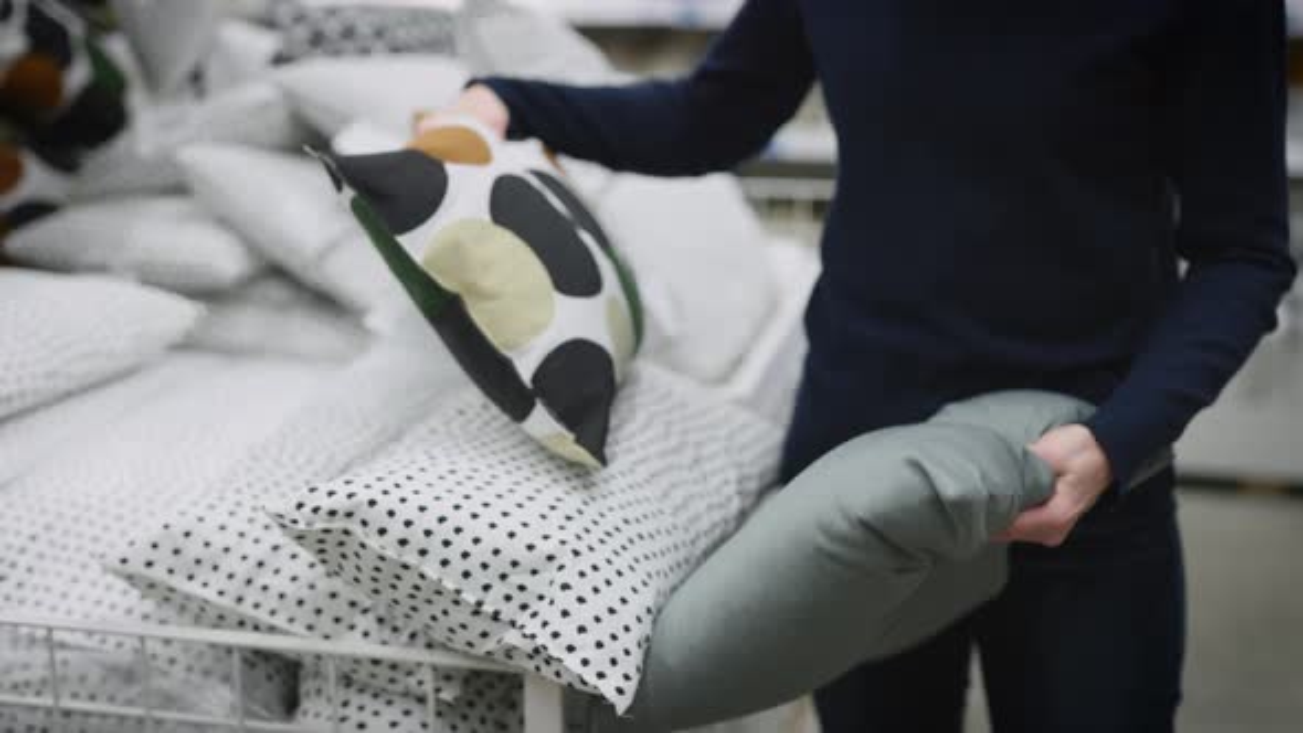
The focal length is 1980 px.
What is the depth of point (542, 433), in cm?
197.0
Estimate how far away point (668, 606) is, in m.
1.87
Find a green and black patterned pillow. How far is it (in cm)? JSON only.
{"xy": [504, 277], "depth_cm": 197.7}
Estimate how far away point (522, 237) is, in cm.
202.0
